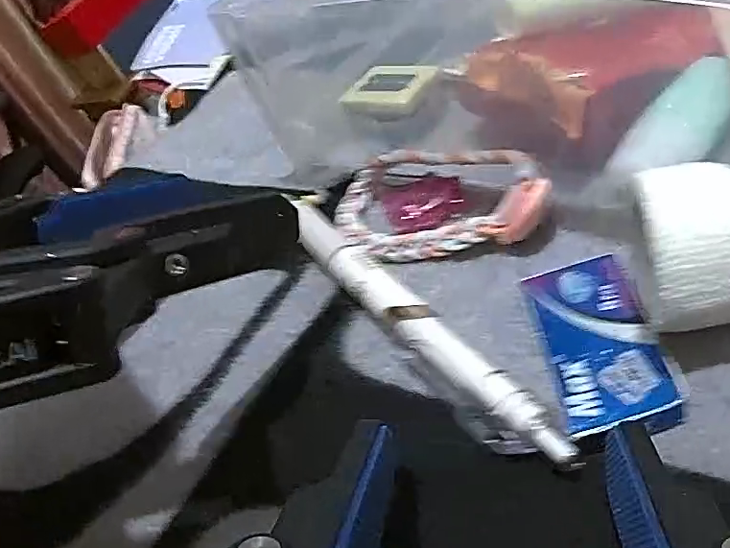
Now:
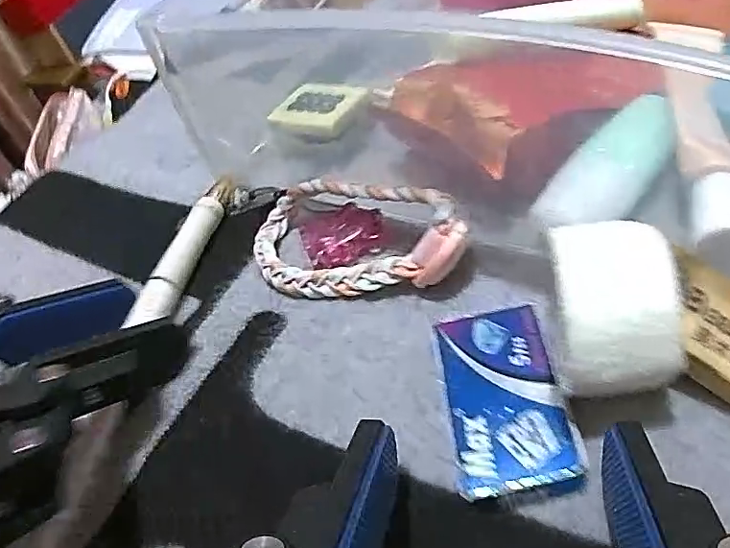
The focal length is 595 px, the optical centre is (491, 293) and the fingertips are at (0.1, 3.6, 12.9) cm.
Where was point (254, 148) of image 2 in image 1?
[329, 129]
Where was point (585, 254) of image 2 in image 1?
[669, 191]
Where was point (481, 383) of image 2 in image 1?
[573, 330]
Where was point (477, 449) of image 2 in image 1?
[578, 391]
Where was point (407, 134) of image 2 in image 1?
[480, 106]
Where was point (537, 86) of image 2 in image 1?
[603, 53]
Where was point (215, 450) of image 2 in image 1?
[304, 414]
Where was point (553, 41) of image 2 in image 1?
out of view
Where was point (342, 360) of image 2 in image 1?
[434, 317]
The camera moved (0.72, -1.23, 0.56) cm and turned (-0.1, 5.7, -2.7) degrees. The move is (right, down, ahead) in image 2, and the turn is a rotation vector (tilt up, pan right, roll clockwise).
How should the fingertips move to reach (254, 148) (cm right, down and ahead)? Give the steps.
In image 1: (329, 129)
Lens distortion: noticeable, but triangulation still works here
Without the rotation = (329, 129) rotated by (0.1, -5.7, 2.7) degrees = (272, 113)
Shift in y = 113 - 148 = -35 px
Pixels from centre = 113 - 293 = -180 px
Depth = (focal length * move down - pixels from centre * move ahead) / shift = (595 * (-1.23) - (-180) * 0.56) / (-35) = (-731.85 - (-100.8)) / (-35) = -631.05 / (-35) = 18.0 cm
Right of the camera ≈ -7.8 cm
Down from the camera ≈ -4.8 cm
Offset = (right, down, depth) - fingertips = (-7.8, -4.8, 18.0) - (0.1, 3.6, 12.9) = (-7.9, -8.4, 5.1) cm
Between the fingers? no
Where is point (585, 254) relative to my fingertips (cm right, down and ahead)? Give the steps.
In image 1: (669, 191)
Lens distortion: small
Without the rotation = (669, 191) rotated by (0.1, -5.7, 2.7) degrees = (611, 199)
Shift in y = 199 - 254 = -55 px
Pixels from centre = 199 - 293 = -94 px
Depth = (focal length * move down - pixels from centre * move ahead) / shift = (595 * (-1.23) - (-94) * 0.56) / (-55) = (-731.85 - (-52.64)) / (-55) = -679.21 / (-55) = 12.3 cm
Right of the camera = (x - centre x) * depth / focal length = (585 - 491) * 12.3 / 595 = 1.9 cm
Down from the camera = (y - centre y) * depth / focal length = (254 - 293) * 12.3 / 595 = -0.8 cm
Offset = (right, down, depth) - fingertips = (1.9, -0.8, 12.3) - (0.1, 3.6, 12.9) = (1.8, -4.4, -0.6) cm
Between the fingers? no
